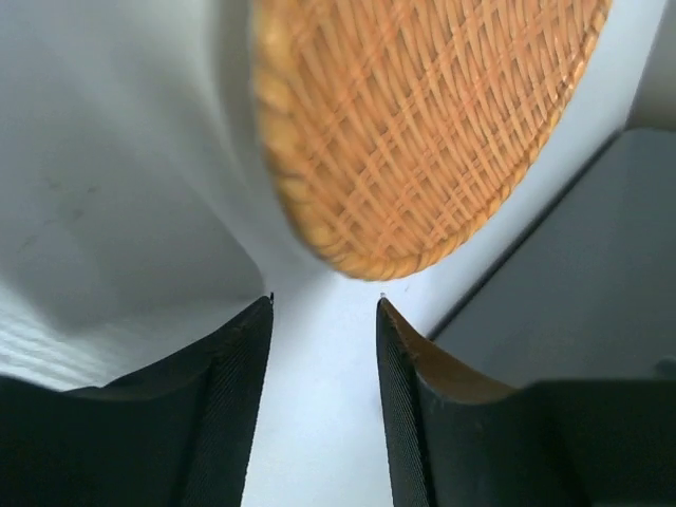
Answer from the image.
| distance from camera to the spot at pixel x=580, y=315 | 25.7 cm. |
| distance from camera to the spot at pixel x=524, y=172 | 19.7 cm. |
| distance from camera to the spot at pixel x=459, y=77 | 15.0 cm. |
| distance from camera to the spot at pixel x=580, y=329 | 25.1 cm. |
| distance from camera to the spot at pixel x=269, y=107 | 9.1 cm. |
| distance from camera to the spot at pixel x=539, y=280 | 28.3 cm. |
